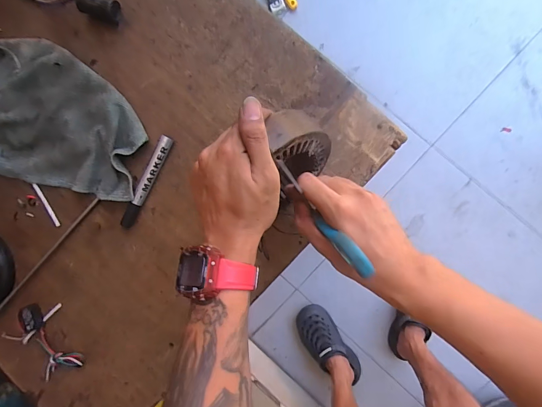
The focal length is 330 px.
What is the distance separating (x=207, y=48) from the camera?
0.431 meters

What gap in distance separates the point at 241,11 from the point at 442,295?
39.2 cm

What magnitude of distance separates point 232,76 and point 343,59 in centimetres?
73.5

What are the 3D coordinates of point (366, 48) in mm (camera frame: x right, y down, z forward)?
(290, -470, 1029)

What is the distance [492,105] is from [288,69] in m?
0.861

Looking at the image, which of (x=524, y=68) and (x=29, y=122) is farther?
(x=524, y=68)

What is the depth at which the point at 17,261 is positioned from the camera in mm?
496

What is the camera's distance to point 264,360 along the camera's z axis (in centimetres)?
109.3

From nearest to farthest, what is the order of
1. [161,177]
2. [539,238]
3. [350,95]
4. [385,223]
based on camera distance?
[385,223] → [350,95] → [161,177] → [539,238]

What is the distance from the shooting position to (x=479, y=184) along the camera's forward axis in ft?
3.267

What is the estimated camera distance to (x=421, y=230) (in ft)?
3.418

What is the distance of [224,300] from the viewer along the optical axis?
270 mm

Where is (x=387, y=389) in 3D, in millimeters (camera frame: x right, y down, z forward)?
(363, 580, 1039)

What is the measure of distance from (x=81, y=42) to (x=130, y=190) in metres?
0.216

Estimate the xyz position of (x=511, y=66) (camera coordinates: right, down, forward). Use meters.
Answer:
(0.694, -0.395, 0.982)

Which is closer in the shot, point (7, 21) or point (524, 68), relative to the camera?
point (7, 21)

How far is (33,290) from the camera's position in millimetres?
494

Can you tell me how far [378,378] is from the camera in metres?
1.046

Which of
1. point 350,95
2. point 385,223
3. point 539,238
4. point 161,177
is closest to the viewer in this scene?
point 385,223

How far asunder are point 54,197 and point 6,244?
0.105 metres

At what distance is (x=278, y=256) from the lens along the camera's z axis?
1.437ft

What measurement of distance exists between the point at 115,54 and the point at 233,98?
0.578 feet

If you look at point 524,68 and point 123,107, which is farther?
point 524,68
